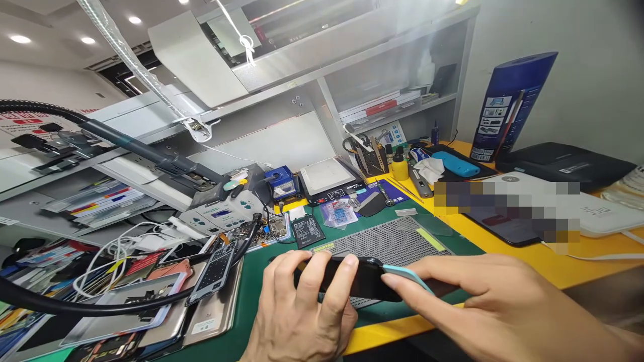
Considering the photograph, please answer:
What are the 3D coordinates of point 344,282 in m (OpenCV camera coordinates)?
(0.022, 0.116, 0.139)

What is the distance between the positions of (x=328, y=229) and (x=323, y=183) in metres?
0.152

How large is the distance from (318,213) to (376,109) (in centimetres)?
35.7

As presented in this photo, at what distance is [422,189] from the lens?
1.139ft

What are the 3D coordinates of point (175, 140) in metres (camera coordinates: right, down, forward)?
(-0.450, -0.169, 0.504)

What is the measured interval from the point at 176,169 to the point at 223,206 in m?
0.149

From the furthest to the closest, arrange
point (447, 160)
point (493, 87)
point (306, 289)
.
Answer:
point (447, 160)
point (493, 87)
point (306, 289)

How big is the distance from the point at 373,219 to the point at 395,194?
10.0 cm

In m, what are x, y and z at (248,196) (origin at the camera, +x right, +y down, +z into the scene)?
(-0.174, 0.052, 0.395)

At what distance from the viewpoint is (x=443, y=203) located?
324 millimetres

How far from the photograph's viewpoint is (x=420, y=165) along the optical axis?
0.393 meters

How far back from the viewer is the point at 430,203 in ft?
1.093

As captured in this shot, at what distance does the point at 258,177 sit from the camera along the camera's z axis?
1.664 feet

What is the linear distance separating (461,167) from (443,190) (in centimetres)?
7.7

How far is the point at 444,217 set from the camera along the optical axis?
0.970 ft

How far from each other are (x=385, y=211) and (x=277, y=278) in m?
0.268

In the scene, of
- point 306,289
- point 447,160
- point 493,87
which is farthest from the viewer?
point 447,160

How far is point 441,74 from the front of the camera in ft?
1.247

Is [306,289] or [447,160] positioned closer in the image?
[306,289]

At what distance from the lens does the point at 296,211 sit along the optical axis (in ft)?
1.483

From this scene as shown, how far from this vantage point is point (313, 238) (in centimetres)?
34.4
